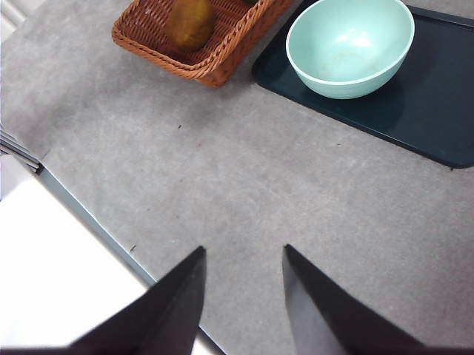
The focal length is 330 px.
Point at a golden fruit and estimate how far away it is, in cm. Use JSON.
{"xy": [191, 23], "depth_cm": 43.4}
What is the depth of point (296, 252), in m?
0.114
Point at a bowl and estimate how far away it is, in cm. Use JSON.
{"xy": [349, 44], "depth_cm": 38.9}
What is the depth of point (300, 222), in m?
0.326
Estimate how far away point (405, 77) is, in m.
0.356
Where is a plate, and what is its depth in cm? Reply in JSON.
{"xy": [429, 111], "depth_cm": 33.0}
